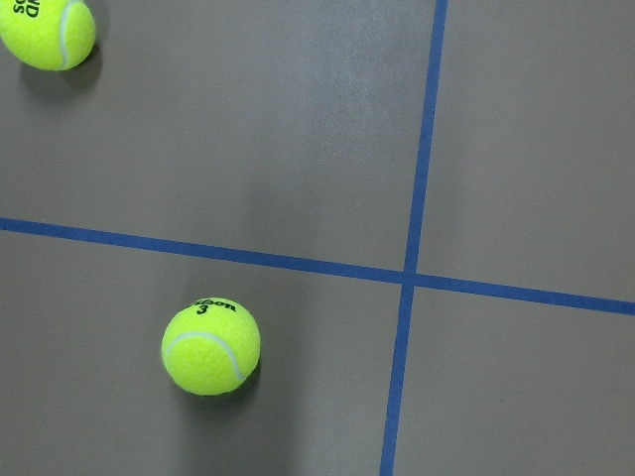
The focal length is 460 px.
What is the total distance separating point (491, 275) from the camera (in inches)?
14.51

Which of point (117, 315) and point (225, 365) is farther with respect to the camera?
point (117, 315)

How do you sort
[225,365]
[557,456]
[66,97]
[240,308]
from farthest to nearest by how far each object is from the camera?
[66,97]
[557,456]
[240,308]
[225,365]

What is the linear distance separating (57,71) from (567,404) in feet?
1.644

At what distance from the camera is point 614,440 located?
353 mm

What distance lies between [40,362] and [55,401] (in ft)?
0.108

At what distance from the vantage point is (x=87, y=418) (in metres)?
0.360

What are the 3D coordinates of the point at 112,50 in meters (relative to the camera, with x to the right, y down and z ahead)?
(-0.177, -0.161, 0.394)

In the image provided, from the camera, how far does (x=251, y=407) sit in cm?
36.0

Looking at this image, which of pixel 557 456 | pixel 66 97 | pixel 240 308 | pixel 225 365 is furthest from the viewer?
pixel 66 97

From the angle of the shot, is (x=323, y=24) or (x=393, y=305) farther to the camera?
(x=323, y=24)

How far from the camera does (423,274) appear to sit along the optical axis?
1.213 feet

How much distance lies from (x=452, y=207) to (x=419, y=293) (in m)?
0.075

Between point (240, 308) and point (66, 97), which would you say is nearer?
point (240, 308)

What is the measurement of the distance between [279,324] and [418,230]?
136 millimetres

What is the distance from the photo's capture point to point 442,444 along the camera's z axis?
0.355m

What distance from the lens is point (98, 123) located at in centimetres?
38.7

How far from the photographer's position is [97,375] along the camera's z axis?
1.195ft

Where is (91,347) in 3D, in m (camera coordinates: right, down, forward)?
(-0.181, 0.089, 0.367)

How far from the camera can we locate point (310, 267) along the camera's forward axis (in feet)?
1.219

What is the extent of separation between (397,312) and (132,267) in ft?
0.715

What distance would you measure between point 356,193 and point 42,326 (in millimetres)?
277

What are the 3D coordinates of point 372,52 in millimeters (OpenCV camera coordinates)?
(47, -158, 391)
